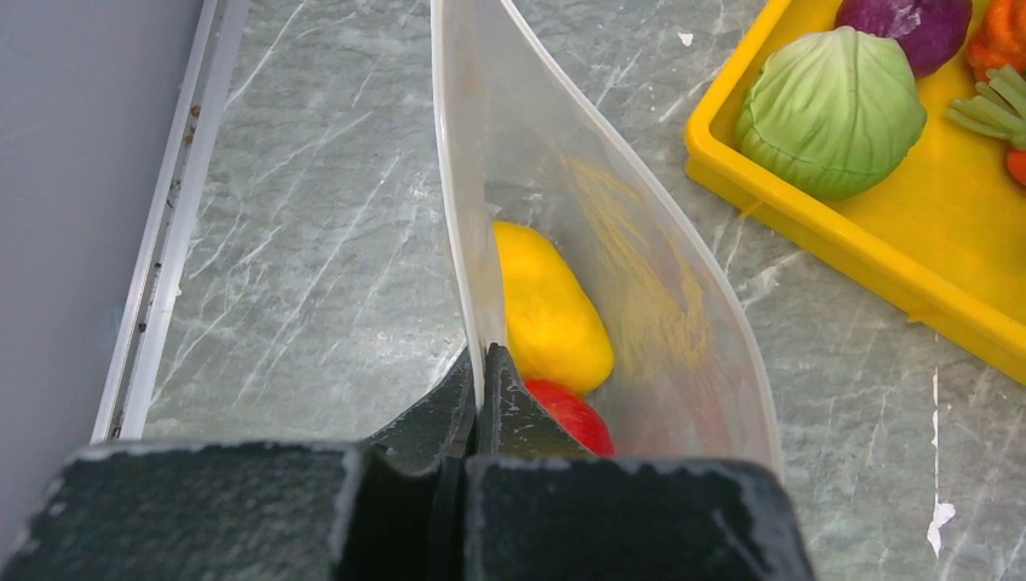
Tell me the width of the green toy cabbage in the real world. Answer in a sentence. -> A grasp on the green toy cabbage requires a jaw opening of about 94mm.
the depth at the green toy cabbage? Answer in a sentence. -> Measured from the camera, the green toy cabbage is 277mm away.
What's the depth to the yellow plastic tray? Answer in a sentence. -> The photo places the yellow plastic tray at a depth of 348mm.
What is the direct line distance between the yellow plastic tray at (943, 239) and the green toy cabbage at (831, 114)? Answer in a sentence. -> In the real scene, the yellow plastic tray at (943, 239) and the green toy cabbage at (831, 114) are separated by 151mm, point to point.
